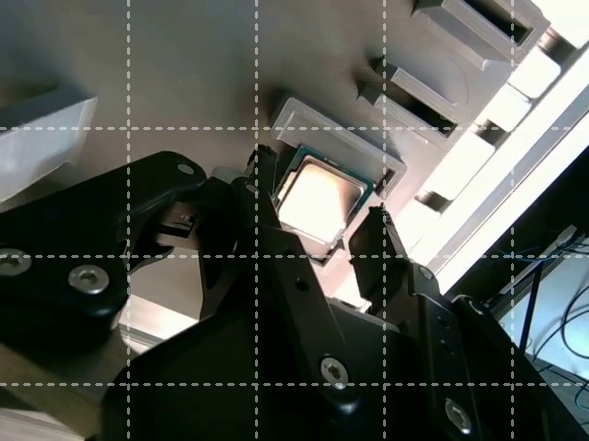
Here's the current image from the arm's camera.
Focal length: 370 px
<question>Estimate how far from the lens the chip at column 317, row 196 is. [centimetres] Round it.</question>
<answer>15cm</answer>
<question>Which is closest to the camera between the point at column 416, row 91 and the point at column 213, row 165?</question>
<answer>the point at column 416, row 91</answer>
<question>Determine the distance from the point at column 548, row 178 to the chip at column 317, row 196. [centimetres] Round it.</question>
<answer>12cm</answer>
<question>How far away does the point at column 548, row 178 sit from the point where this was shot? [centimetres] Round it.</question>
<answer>17cm</answer>
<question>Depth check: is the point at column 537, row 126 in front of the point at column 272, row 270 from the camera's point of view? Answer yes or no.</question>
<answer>no</answer>
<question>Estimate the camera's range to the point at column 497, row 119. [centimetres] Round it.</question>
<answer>16cm</answer>
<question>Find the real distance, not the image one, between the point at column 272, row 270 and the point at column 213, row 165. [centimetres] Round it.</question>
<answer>9cm</answer>
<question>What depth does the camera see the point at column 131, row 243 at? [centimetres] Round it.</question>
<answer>9cm</answer>
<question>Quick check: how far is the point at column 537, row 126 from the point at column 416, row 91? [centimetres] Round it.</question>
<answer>8cm</answer>
